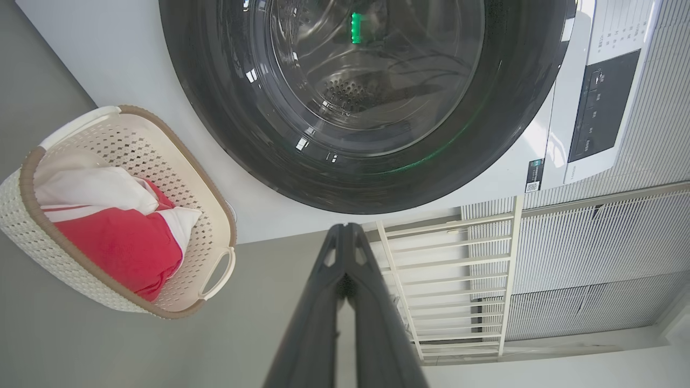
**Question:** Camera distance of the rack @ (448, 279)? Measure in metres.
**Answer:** Approximately 2.13 meters.

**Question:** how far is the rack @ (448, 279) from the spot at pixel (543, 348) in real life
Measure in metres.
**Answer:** I'd say 1.50 meters.

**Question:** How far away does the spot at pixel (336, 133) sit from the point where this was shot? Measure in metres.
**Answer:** Its depth is about 0.47 meters.

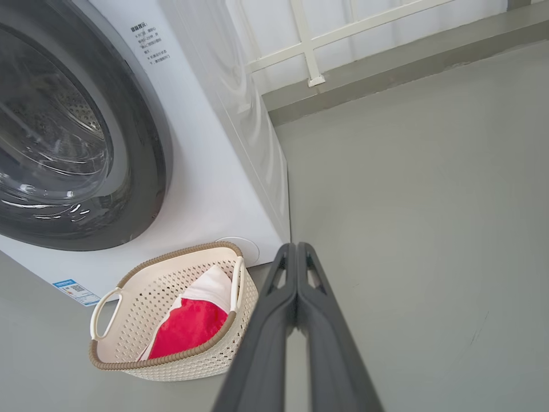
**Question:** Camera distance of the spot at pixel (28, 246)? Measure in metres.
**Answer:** Approximately 0.62 meters.

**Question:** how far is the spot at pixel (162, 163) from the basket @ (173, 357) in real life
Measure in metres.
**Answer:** I'd say 0.30 meters.

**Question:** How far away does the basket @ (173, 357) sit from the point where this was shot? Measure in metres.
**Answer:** Its depth is about 0.42 meters.

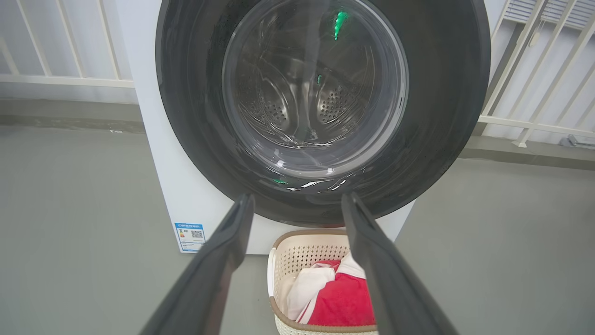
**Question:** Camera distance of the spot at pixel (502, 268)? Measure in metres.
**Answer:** Approximately 0.81 meters.

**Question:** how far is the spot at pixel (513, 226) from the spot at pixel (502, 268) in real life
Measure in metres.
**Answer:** I'd say 0.40 meters.

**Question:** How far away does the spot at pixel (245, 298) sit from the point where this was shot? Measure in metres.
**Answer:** Its depth is about 0.54 meters.

